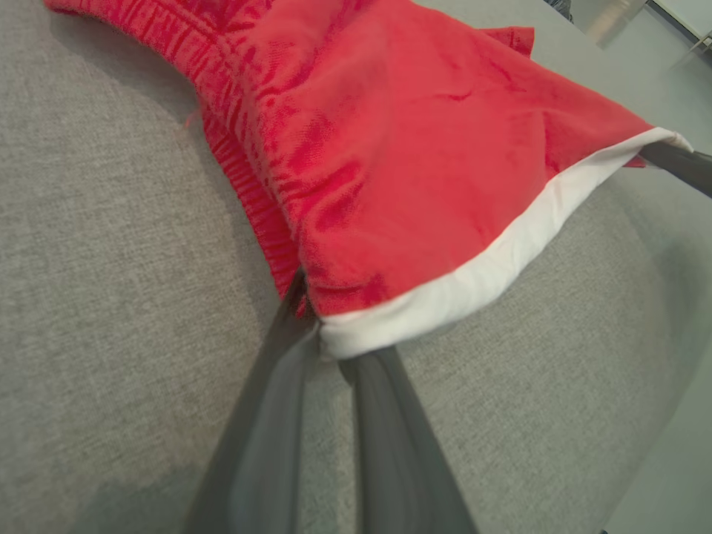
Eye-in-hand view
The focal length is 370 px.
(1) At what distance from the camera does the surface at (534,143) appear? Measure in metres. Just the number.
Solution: 0.202
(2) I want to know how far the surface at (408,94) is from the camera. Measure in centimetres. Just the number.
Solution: 18.5
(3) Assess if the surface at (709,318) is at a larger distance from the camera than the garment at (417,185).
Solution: yes
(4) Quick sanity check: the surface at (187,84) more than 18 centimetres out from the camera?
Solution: no
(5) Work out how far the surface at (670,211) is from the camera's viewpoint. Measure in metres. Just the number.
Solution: 0.293
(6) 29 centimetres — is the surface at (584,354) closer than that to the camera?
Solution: yes
